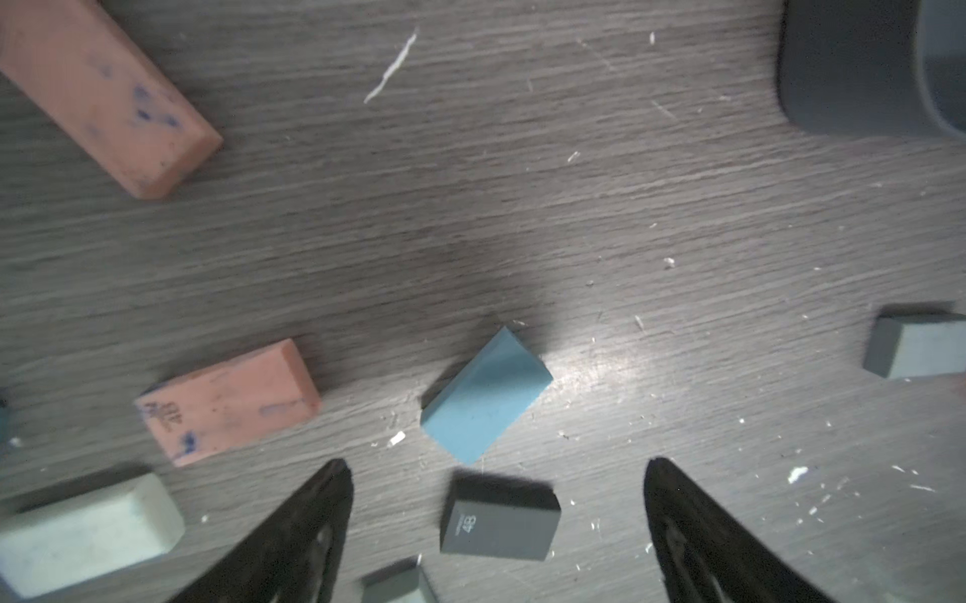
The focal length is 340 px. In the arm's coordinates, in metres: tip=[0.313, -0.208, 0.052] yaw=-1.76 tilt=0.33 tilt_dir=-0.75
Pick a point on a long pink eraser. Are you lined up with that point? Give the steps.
Long pink eraser: pixel (104, 94)
Where the gripper would land: (478, 427)
Offset right in the image: about -0.093 m
Offset up in the image: about 0.097 m
Image right, in the arm's axes = (cos(yaw), sin(yaw)) = (cos(-1.76), sin(-1.76)) = (-0.188, -0.982)
Image up, in the arm's axes = (-sin(yaw), cos(yaw)) = (0.982, -0.188)
Move = offset right * image right + offset up * image up = -0.093 * (-0.188, -0.982) + 0.097 * (0.982, -0.188) = (0.113, 0.073) m
New position = tip + move = (0.313, -0.208) + (0.113, 0.073) = (0.426, -0.135) m
Distance to move = sqrt(0.113^2 + 0.073^2) = 0.135 m
Lined up (within 0.02 m)? 0.135 >= 0.02, so no
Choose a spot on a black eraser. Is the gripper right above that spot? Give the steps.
Black eraser: pixel (499, 521)
Where the gripper would land: (478, 427)
Offset right in the image: about 0.008 m
Offset up in the image: about -0.040 m
Image right, in the arm's axes = (cos(yaw), sin(yaw)) = (cos(-1.76), sin(-1.76)) = (-0.188, -0.982)
Image up, in the arm's axes = (-sin(yaw), cos(yaw)) = (0.982, -0.188)
Move = offset right * image right + offset up * image up = 0.008 * (-0.188, -0.982) + (-0.040) * (0.982, -0.188) = (-0.041, 0.000) m
New position = tip + move = (0.313, -0.208) + (-0.041, 0.000) = (0.272, -0.208) m
Distance to move = sqrt((-0.041)^2 + 0.000^2) = 0.041 m
Lined up (within 0.02 m)? 0.041 >= 0.02, so no
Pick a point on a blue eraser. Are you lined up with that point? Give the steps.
Blue eraser: pixel (486, 397)
Where the gripper would land: (478, 427)
Offset right in the image: about 0.003 m
Offset up in the image: about 0.011 m
Image right, in the arm's axes = (cos(yaw), sin(yaw)) = (cos(-1.76), sin(-1.76)) = (-0.188, -0.982)
Image up, in the arm's axes = (-sin(yaw), cos(yaw)) = (0.982, -0.188)
Move = offset right * image right + offset up * image up = 0.003 * (-0.188, -0.982) + 0.011 * (0.982, -0.188) = (0.010, -0.005) m
New position = tip + move = (0.313, -0.208) + (0.010, -0.005) = (0.323, -0.213) m
Distance to move = sqrt(0.010^2 + (-0.005)^2) = 0.011 m
Lined up (within 0.02 m)? 0.011 < 0.02, so yes
